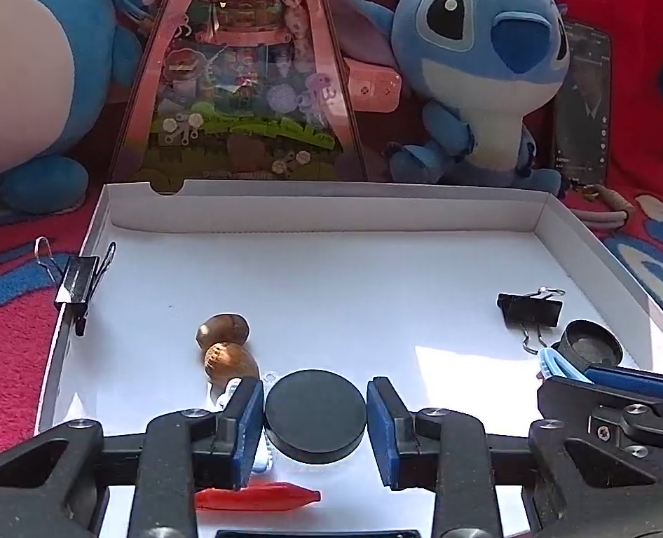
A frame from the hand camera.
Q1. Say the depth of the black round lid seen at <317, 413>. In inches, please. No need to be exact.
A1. 6

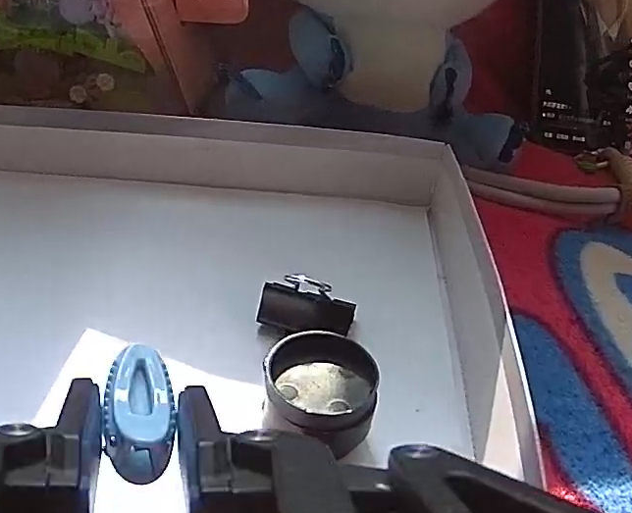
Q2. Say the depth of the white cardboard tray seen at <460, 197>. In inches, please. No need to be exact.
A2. 12

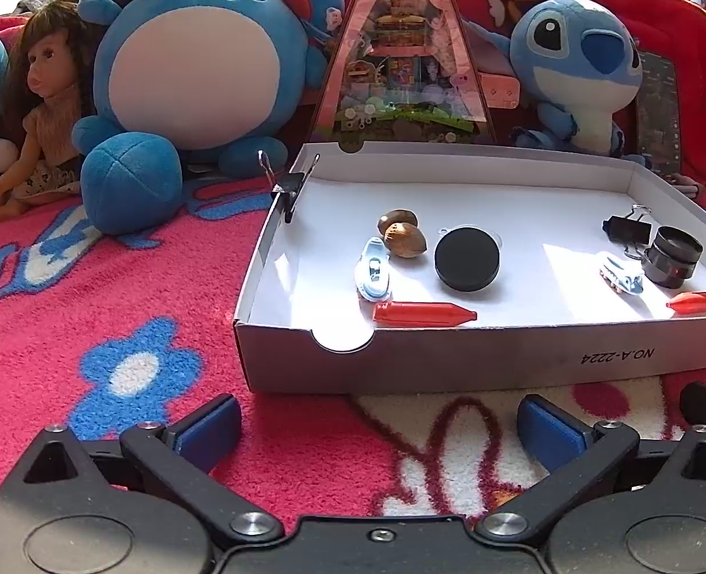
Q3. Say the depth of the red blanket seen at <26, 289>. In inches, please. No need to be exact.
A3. 9

